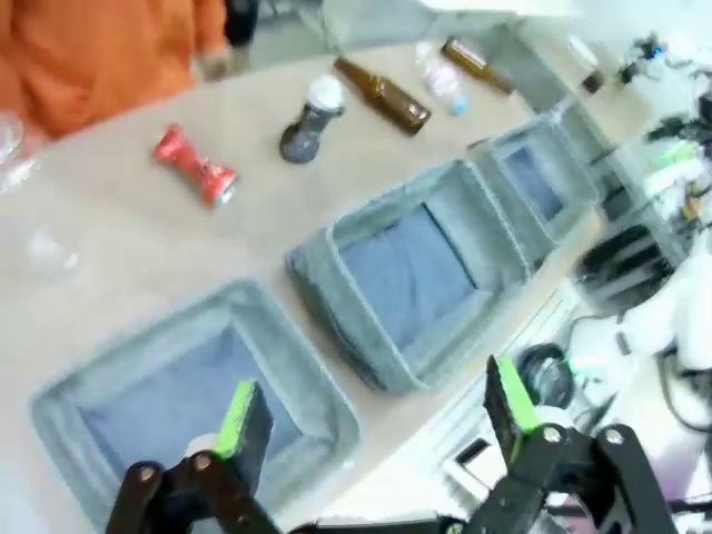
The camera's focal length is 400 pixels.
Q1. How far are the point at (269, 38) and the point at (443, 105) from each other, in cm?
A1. 160.8 cm

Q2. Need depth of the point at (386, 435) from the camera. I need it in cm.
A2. 48.3 cm

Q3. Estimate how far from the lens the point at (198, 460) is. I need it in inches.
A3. 3.9 in

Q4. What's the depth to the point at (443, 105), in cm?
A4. 75.5 cm

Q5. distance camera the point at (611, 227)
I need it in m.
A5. 1.567 m

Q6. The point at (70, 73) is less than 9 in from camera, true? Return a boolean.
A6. False

